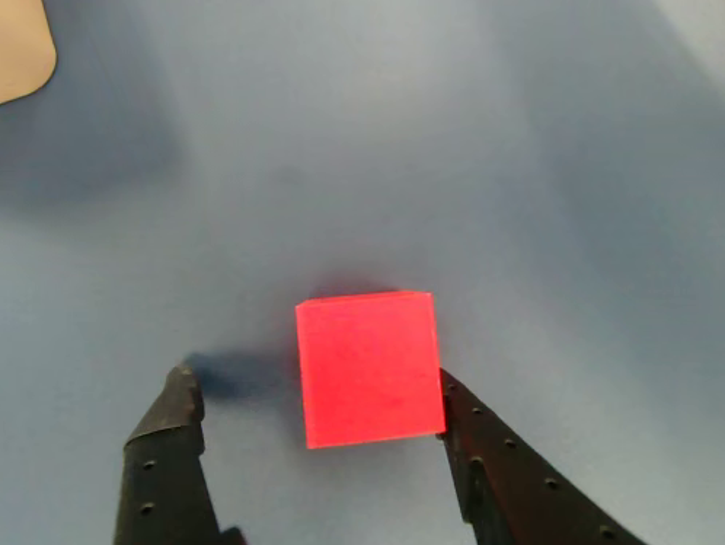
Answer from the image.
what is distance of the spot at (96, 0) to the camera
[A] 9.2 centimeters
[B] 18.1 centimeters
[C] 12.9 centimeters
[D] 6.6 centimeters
C
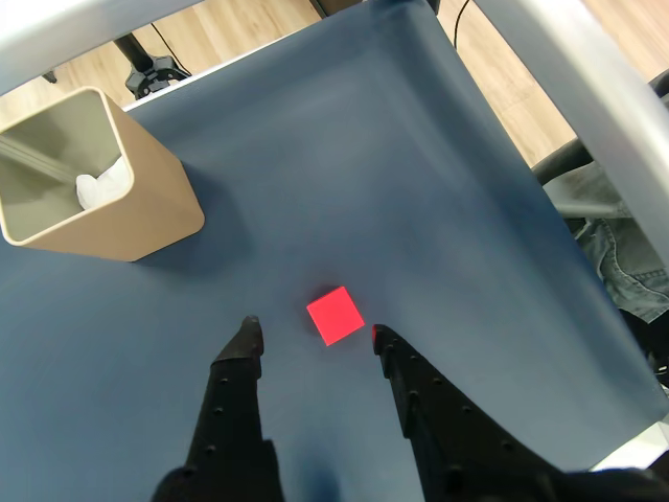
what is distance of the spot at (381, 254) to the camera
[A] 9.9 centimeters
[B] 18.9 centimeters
B
